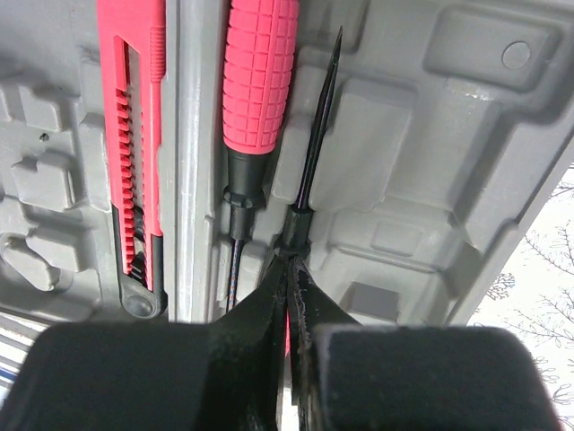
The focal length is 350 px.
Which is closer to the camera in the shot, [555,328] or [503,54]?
[503,54]

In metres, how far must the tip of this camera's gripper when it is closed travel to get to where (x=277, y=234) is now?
0.013

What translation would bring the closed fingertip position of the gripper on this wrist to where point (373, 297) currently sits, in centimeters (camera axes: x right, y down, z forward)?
(3.9, 1.7, 1.2)

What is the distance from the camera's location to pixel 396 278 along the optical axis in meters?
0.157

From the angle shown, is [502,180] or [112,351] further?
[502,180]

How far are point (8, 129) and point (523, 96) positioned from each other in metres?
0.204

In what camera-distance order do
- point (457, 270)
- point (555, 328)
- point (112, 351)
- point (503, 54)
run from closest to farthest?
point (112, 351), point (503, 54), point (457, 270), point (555, 328)

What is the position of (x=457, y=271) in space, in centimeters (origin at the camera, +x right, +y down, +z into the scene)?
(7.1, 2.2, 14.7)

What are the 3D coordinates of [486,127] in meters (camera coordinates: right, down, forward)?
(0.065, -0.031, 0.115)

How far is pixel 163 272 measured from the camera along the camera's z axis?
17.3 cm

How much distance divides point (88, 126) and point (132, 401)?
0.456 ft

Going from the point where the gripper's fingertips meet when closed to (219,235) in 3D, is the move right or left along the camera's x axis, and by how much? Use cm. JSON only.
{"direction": "left", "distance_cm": 3.0}

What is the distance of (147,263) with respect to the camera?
6.67 inches

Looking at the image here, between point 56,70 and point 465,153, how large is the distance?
0.156 m

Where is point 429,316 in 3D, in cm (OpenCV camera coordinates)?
(6.5, 4.6, 16.5)

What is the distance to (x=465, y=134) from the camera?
11.8cm

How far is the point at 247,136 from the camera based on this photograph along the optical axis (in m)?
0.121

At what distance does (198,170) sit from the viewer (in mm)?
128

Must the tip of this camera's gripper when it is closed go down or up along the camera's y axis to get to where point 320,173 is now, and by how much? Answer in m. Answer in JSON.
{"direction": "up", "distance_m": 0.035}

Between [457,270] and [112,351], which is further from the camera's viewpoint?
[457,270]

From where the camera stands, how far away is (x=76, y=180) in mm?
160

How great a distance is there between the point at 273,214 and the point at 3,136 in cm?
13.0

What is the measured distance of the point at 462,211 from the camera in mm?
129

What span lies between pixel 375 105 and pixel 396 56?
0.016 m

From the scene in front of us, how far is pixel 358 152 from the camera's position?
123 millimetres

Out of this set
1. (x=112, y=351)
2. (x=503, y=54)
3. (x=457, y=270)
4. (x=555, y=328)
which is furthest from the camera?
(x=555, y=328)

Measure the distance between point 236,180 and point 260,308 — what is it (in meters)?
0.060
